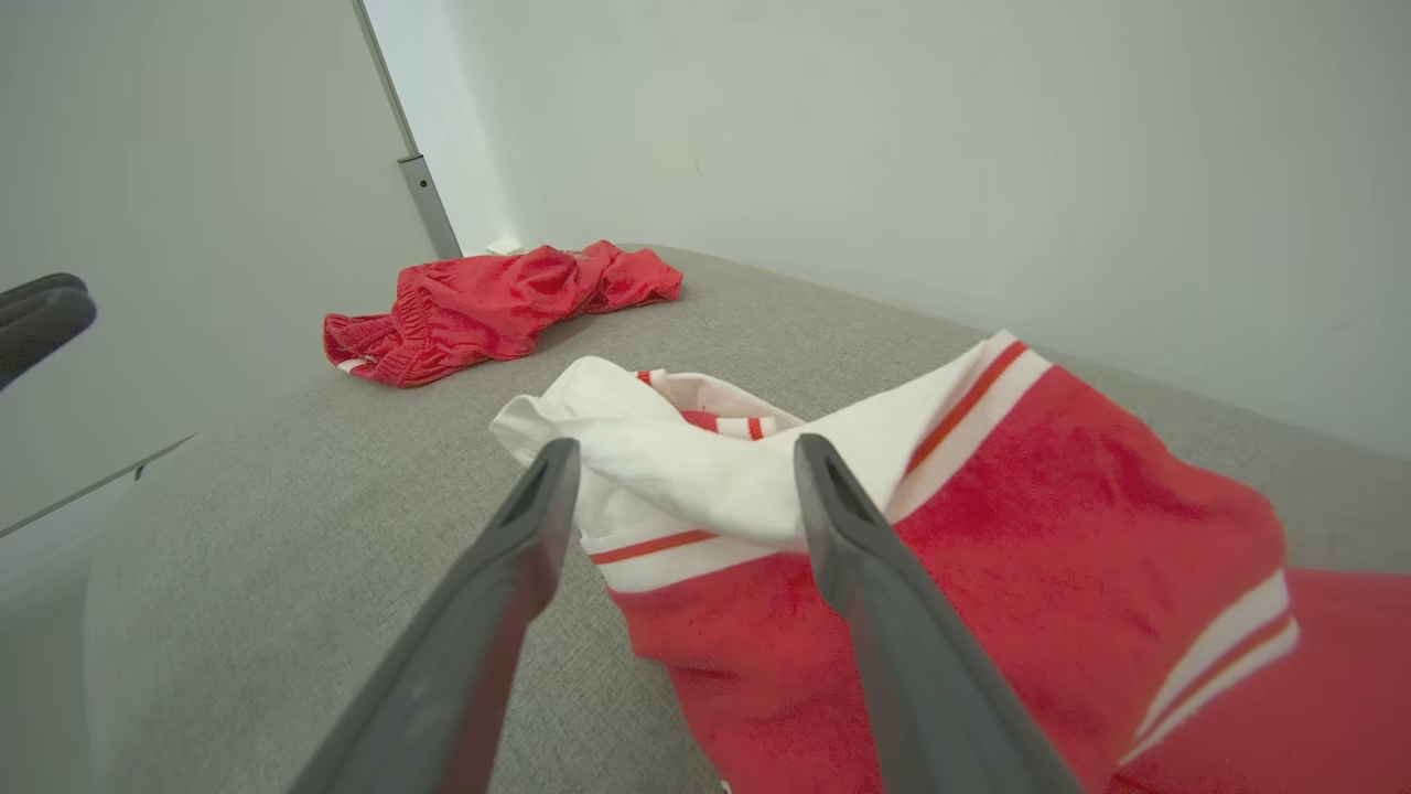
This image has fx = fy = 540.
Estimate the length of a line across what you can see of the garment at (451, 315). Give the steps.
Real size ≈ 25.6 cm
Edges: (325, 352), (658, 257)
Size in pixels = √((658 - 325)² + (352 - 257)²) = 346 px
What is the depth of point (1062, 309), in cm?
43.6
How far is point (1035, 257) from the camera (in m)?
0.433
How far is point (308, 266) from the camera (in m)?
0.895
